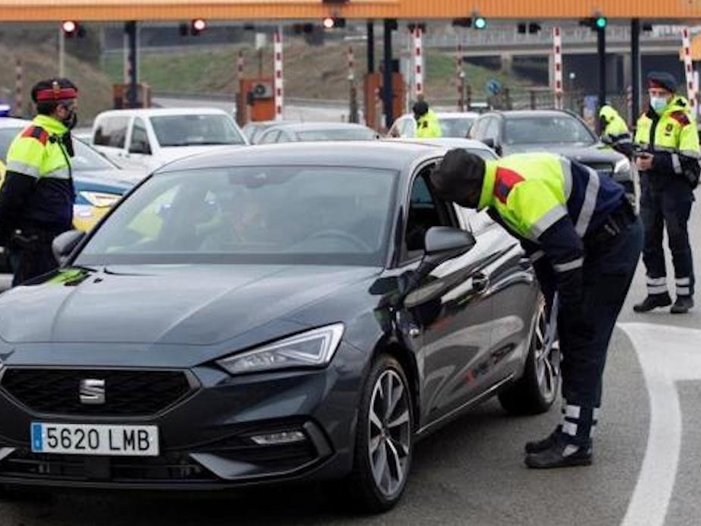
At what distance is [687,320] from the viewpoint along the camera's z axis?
535 inches

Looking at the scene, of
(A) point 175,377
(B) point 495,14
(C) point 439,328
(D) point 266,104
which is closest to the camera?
(A) point 175,377

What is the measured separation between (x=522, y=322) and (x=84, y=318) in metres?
2.83

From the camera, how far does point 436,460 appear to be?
27.1 ft

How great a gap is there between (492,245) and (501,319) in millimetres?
367

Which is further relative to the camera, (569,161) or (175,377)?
(569,161)

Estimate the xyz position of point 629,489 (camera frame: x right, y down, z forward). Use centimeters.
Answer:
(115, 94, 759)

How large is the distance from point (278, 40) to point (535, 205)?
37.5 meters

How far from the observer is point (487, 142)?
76.5ft

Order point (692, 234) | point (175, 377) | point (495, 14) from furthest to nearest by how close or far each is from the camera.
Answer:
point (495, 14) → point (692, 234) → point (175, 377)

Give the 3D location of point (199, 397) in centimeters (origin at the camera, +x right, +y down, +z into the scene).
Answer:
(-53, 47, 643)

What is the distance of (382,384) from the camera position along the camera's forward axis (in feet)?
23.0

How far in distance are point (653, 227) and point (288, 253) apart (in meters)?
7.03

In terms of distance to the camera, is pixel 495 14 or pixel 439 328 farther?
pixel 495 14

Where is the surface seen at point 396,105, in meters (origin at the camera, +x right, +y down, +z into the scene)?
(1.17, -4.03, 46.96)

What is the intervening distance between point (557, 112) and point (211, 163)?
59.2 feet

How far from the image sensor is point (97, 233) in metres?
8.25

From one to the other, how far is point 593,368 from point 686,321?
5.73 metres

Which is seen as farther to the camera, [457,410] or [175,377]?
[457,410]

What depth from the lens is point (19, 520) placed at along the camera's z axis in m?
7.11

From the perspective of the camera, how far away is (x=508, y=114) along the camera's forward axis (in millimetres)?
26373

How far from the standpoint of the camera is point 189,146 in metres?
24.7

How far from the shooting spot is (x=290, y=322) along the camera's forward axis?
6.74 metres
